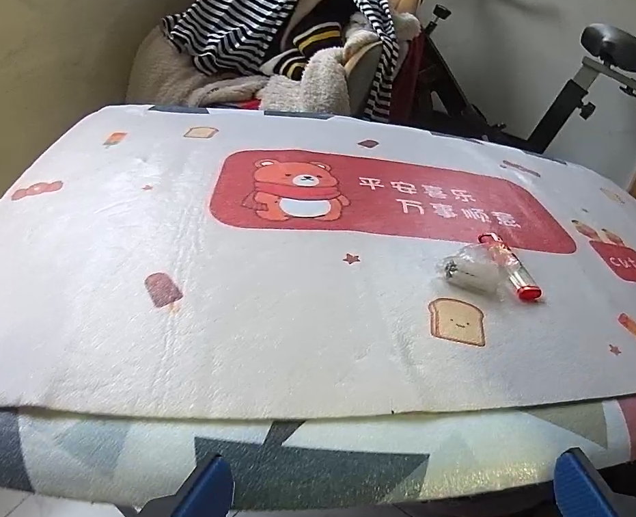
Input: need distance the surface at (x=300, y=289) to the red-capped tube @ (x=514, y=275)
(in inches) Format: JSON
Output: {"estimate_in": 7.1}
Input: Need depth of the surface at (x=624, y=256) from the camera. (in inches) Format: JSON
Output: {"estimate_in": 16.1}
